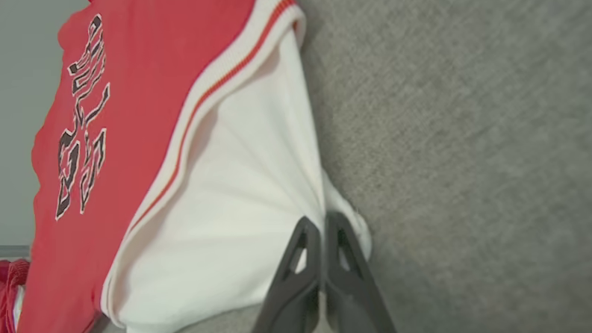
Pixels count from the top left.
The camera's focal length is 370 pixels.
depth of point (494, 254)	0.07 m
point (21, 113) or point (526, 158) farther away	point (21, 113)
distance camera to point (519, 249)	0.06 m
